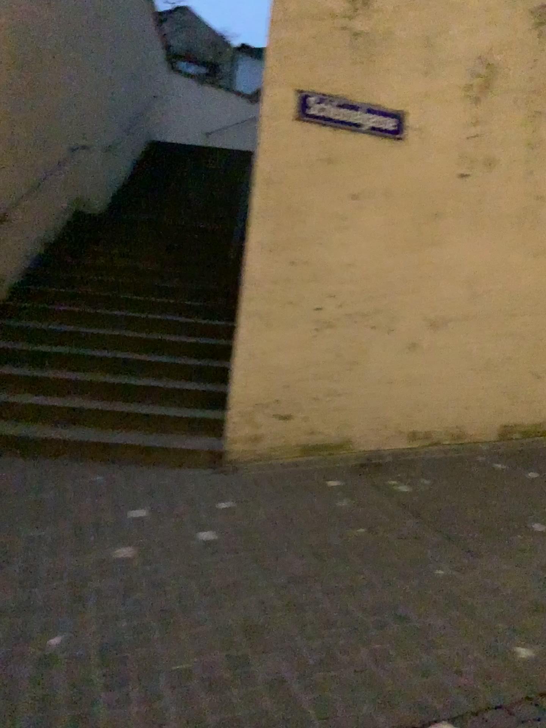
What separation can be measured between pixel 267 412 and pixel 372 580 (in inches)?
73.0

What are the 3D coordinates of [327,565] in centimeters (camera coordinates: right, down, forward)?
(28, 106, 306)

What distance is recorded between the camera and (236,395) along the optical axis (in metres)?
4.54

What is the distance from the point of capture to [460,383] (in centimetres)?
494

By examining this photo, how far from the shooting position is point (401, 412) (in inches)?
191

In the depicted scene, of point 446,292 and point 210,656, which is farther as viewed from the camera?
point 446,292

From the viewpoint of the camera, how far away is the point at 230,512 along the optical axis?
3652 millimetres

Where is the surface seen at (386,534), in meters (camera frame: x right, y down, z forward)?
(0.65, 1.01, 3.44)

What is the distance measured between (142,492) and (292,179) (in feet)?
8.17

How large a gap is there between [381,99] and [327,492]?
297 cm

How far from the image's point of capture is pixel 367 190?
4699mm

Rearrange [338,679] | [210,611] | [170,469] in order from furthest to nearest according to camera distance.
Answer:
[170,469] → [210,611] → [338,679]

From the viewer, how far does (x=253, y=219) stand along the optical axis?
448 cm

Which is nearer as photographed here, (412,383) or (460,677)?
(460,677)

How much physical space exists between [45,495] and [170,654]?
1709 mm

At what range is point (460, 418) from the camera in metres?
4.97

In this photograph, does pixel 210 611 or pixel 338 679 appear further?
pixel 210 611

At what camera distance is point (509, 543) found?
3344 millimetres

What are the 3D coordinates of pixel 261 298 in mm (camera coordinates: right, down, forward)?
(-77, -429, 4527)

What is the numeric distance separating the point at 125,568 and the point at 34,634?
23.4 inches

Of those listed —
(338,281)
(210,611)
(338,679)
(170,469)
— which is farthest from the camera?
(338,281)

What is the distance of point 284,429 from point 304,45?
9.32 feet

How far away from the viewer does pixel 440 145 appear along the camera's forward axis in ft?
15.6
